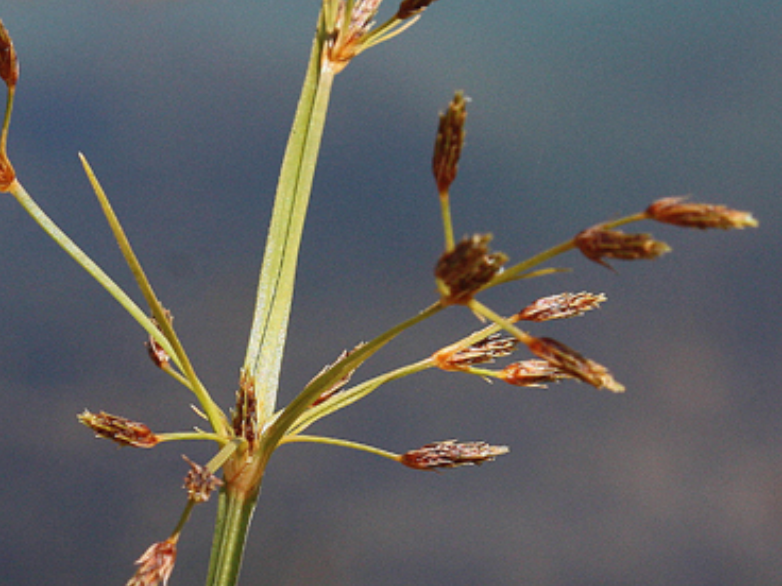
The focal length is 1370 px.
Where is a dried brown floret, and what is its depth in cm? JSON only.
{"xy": [451, 455], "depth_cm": 8.8}
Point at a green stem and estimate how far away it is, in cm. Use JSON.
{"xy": [287, 230], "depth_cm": 9.2}
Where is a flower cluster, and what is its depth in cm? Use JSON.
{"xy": [336, 378], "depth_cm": 8.6}
